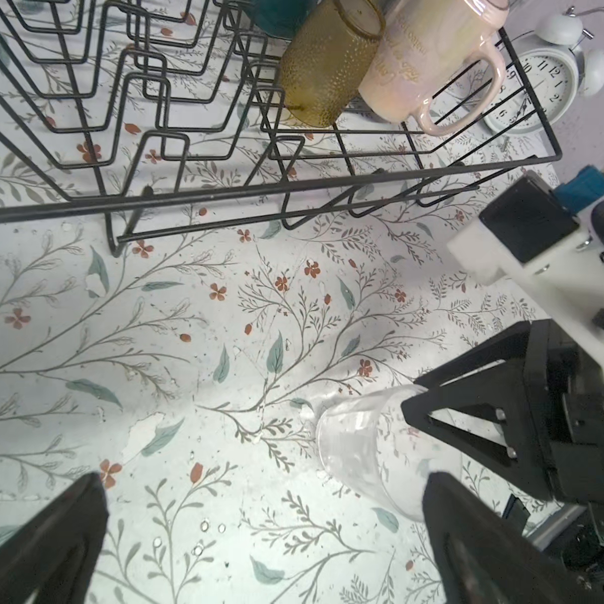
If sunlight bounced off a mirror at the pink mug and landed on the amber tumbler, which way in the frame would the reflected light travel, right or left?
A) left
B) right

A

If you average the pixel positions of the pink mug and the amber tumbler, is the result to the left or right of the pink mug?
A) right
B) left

B

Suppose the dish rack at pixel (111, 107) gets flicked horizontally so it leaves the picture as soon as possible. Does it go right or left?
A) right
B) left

B

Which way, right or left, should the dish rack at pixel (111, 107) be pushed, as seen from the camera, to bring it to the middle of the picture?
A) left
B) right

B

